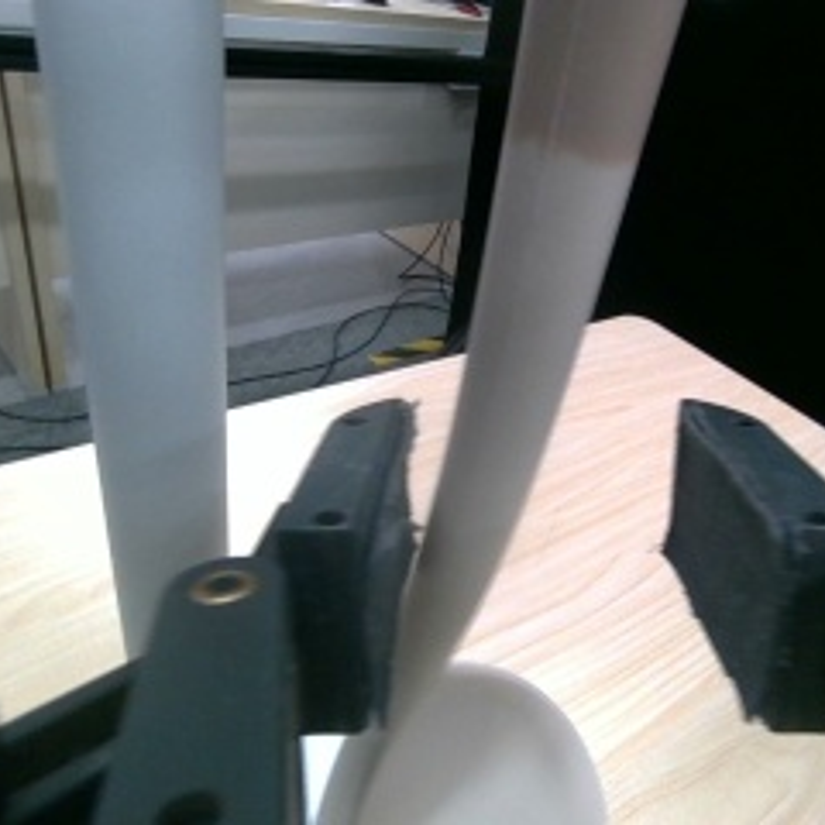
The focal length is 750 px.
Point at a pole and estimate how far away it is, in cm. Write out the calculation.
Position in the image: (139, 311)
Edges: (72, 328), (223, 322)
Size in pixels = sqrt((223 - 72)**2 + (328 - 322)**2) = 151 px
Actual size ~ 1.9 cm
Distance = focal length * actual size / size in pixels = 750 * 1.9 / 151 = 9.4 cm
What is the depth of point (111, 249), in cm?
9.0
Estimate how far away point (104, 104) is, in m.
0.082
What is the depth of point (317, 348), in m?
1.735
